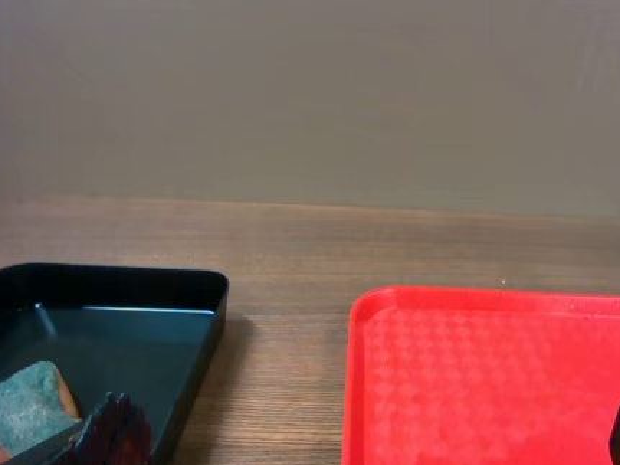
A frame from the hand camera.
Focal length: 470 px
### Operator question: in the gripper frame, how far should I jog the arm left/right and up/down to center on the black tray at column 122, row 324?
left 8.1 inches, down 5.4 inches

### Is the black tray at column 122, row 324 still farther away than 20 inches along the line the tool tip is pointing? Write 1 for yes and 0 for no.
0

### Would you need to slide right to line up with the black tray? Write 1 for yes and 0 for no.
0

